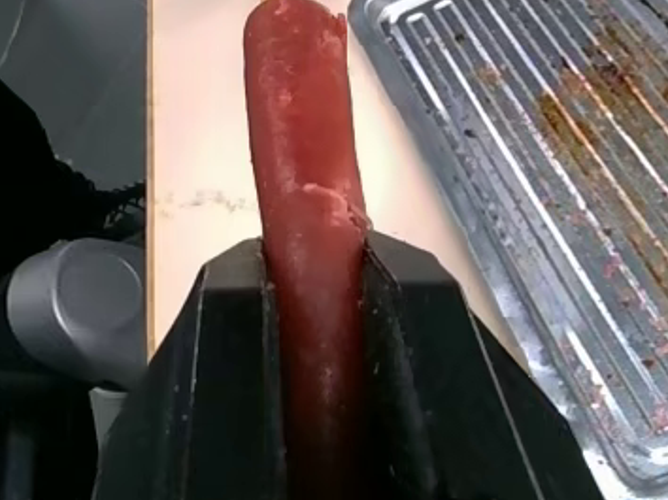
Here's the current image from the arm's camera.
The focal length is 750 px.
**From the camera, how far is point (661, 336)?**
Approximately 22.9 cm.

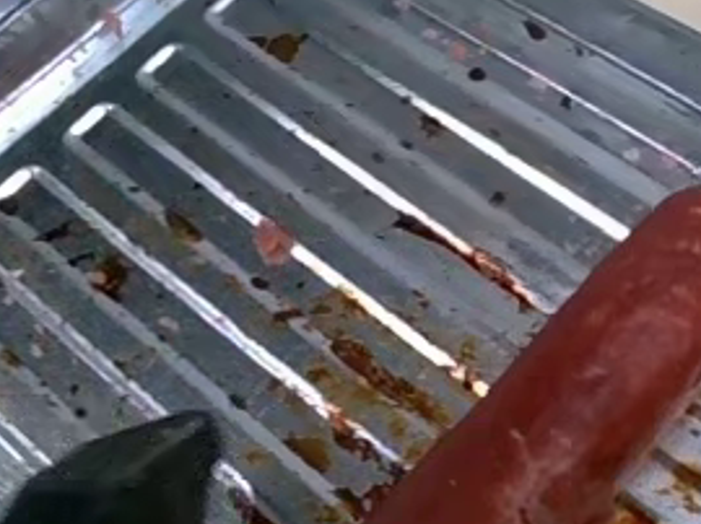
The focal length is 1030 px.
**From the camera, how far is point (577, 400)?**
Approximately 9.8 cm.

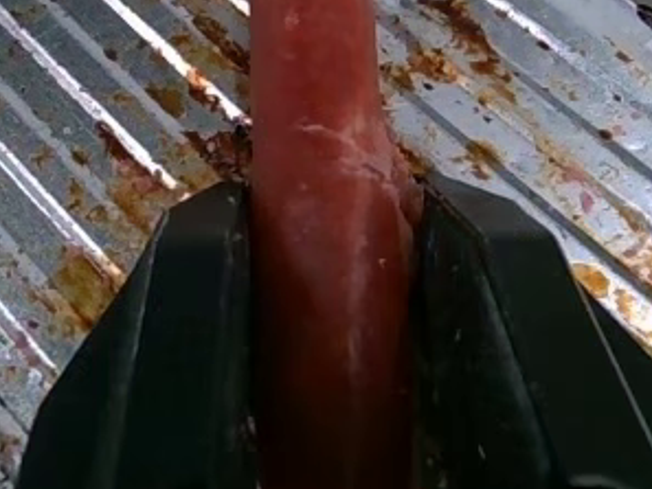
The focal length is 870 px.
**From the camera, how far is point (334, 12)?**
Approximately 10.0 cm.

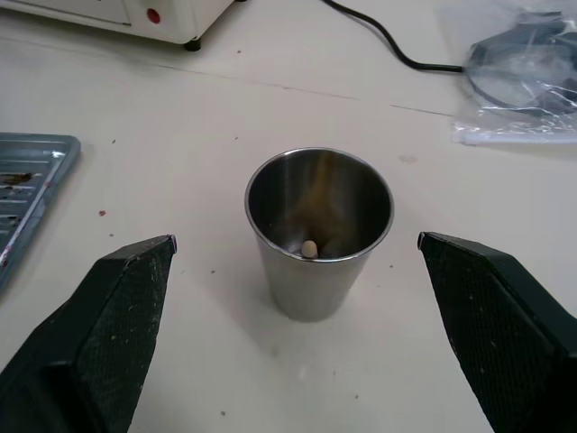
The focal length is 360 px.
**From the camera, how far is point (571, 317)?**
Approximately 6.0 cm.

